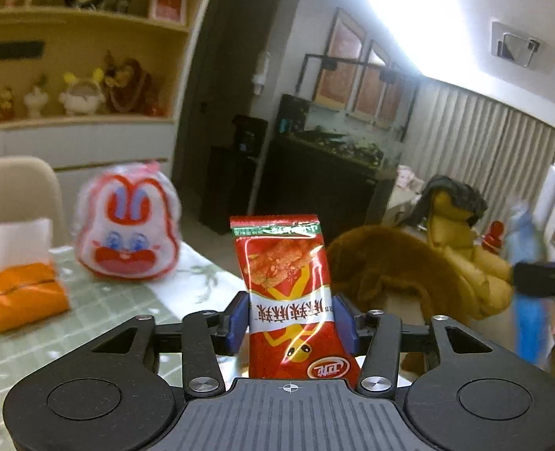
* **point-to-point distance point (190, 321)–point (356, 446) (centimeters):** 7
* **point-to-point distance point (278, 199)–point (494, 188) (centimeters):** 352
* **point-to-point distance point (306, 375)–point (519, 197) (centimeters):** 490
